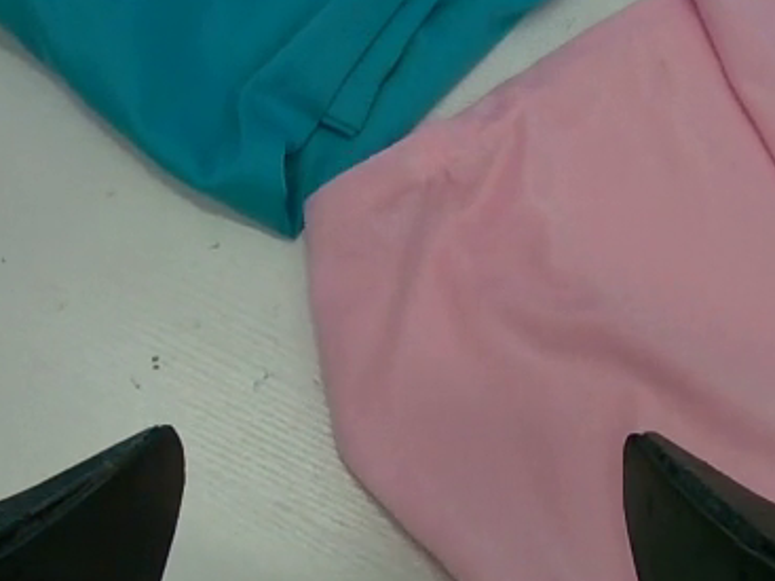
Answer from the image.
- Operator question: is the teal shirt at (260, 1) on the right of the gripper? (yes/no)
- No.
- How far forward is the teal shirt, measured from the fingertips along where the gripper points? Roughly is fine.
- For the fingertips to be even with the teal shirt, the arm must advance 24 centimeters.
